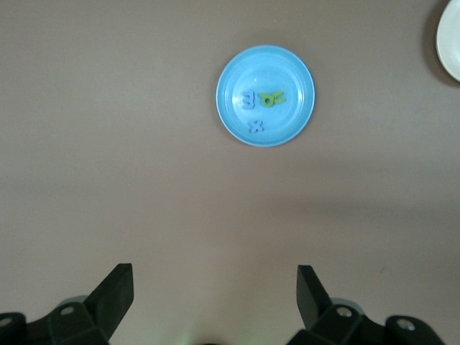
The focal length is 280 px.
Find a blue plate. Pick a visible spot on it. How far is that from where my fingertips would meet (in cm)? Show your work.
Where the fingertips would meet: pixel (214, 280), depth ≈ 16.4 cm
Blue plate: pixel (266, 88), depth ≈ 57.7 cm
Forward = object depth - fingertip depth = 57.7 - 16.4 = 41.3 cm
Right of the fingertips ≈ 8.1 cm
Down from the fingertips ≈ -24.4 cm
Total distance = √(forward² + right² + down²) = √(41.3² + 8.1² + (-24.4)²) = 48.6 cm
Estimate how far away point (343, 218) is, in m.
0.627
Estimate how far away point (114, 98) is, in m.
0.602
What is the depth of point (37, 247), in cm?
67.7
